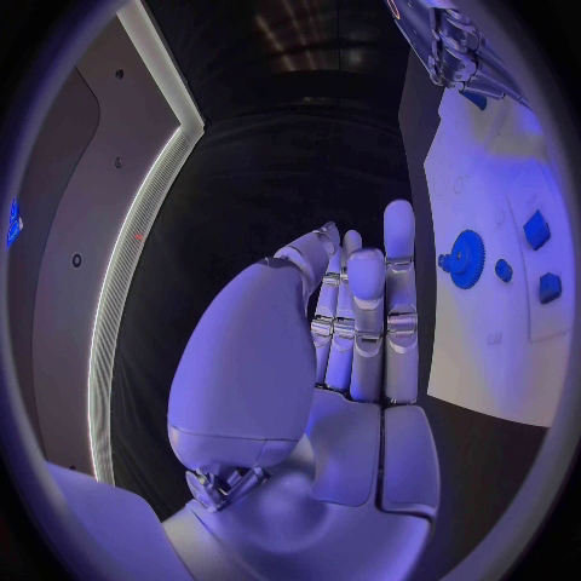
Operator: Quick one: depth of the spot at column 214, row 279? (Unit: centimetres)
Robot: ~84.9 cm
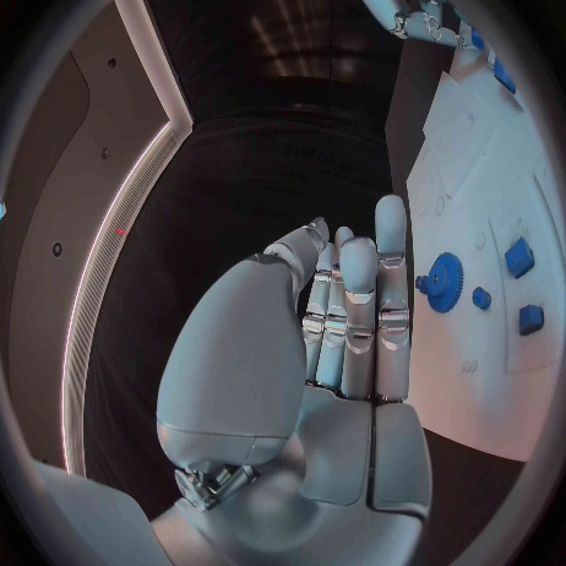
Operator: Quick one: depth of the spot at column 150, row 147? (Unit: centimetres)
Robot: ~108.1 cm
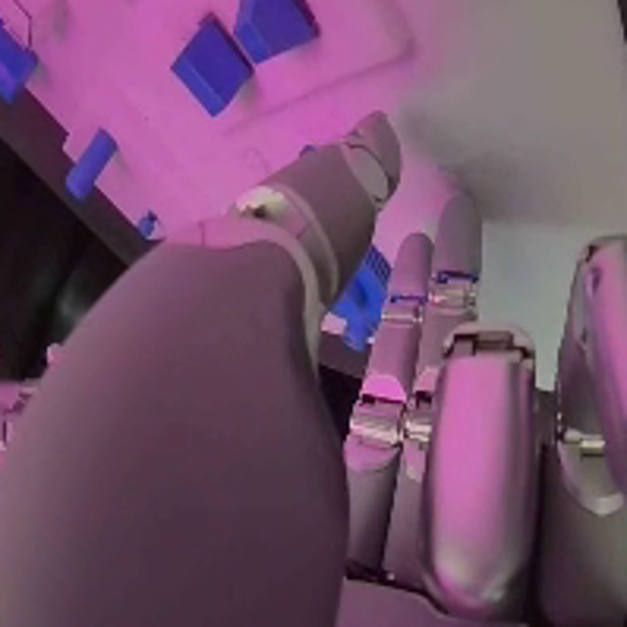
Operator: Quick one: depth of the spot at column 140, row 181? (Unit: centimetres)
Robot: ~28.2 cm
